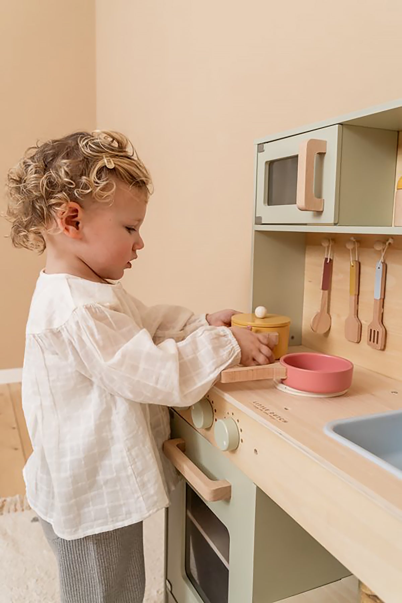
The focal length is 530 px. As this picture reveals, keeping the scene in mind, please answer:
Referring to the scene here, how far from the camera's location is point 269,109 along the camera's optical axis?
4.54 ft

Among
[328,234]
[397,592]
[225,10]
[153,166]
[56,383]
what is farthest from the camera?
[153,166]

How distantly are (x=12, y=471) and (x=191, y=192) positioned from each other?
1.18m

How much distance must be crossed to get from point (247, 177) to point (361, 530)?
1.10 metres

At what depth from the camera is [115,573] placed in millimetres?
978

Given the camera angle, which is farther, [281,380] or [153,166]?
[153,166]

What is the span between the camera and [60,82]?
266cm

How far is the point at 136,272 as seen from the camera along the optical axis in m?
2.46

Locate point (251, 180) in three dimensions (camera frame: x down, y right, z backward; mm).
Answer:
(-332, 139, -1464)

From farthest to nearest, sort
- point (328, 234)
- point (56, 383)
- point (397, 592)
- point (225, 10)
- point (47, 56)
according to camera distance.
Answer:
1. point (47, 56)
2. point (225, 10)
3. point (328, 234)
4. point (56, 383)
5. point (397, 592)

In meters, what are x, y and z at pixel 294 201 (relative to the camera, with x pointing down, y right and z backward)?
(-0.20, 0.18, -1.04)

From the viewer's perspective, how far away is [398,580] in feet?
1.65

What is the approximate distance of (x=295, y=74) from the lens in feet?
4.20

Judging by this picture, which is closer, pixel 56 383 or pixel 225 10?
pixel 56 383

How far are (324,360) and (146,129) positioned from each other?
1.52 metres

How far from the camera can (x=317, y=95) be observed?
3.98ft

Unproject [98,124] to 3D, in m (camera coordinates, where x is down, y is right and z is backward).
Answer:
(-0.91, -0.53, -2.74)

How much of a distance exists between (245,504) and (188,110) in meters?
1.37

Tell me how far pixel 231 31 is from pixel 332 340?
37.3 inches

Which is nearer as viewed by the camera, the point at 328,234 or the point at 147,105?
the point at 328,234

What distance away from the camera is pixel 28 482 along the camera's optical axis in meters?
0.99

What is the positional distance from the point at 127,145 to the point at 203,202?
0.72m

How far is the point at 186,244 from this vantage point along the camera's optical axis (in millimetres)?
1878
